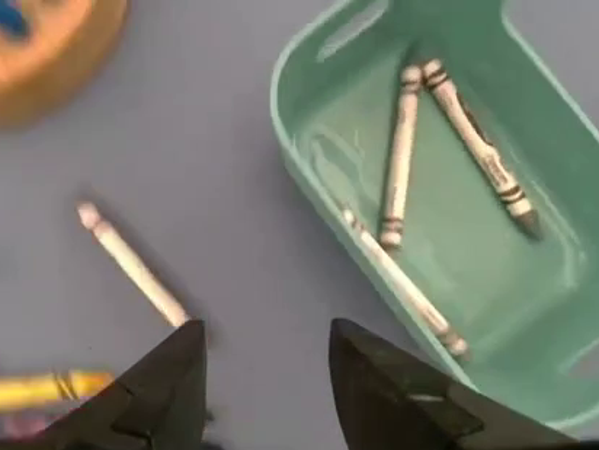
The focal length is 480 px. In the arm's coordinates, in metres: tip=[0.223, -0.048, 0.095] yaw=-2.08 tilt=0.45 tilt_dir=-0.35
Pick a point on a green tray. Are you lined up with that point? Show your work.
Green tray: pixel (580, 262)
Going straight down, the gripper lands at: (272, 323)
Offset right in the image ≈ 0.133 m
Offset up in the image ≈ 0.028 m
Image right, in the arm's axes = (cos(yaw), sin(yaw)) = (cos(-2.08), sin(-2.08)) = (-0.487, -0.873)
Image up, in the arm's axes = (-sin(yaw), cos(yaw)) = (0.873, -0.487)
Move = offset right * image right + offset up * image up = 0.133 * (-0.487, -0.873) + 0.028 * (0.873, -0.487) = (-0.040, -0.130) m
Target = tip + move = (0.223, -0.048) + (-0.040, -0.130) = (0.183, -0.178) m
Distance to move = sqrt((-0.040)^2 + (-0.130)^2) = 0.136 m
Lined up (within 0.02 m)? 0.136 >= 0.02, so no
